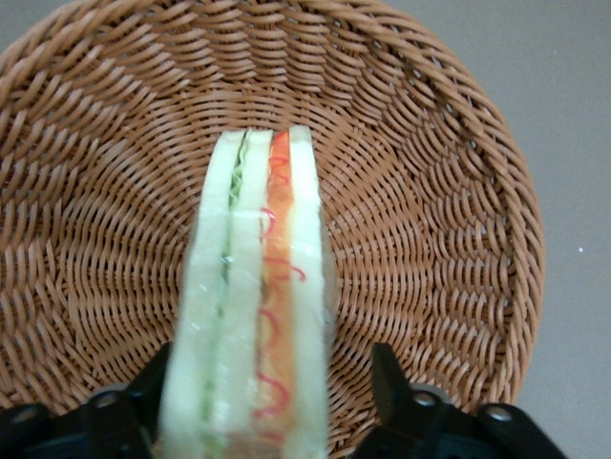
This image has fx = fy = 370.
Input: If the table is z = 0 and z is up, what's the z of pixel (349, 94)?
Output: Approx. 21 mm
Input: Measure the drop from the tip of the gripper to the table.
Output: Approx. 68 mm
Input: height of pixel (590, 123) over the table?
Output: Approx. 0 mm
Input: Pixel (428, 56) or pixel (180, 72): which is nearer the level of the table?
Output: Pixel (180, 72)
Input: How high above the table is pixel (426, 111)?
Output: Approx. 41 mm
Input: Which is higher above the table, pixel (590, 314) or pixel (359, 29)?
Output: Pixel (359, 29)
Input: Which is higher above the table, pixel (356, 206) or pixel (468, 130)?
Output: Pixel (468, 130)
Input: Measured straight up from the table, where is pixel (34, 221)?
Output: Approx. 22 mm
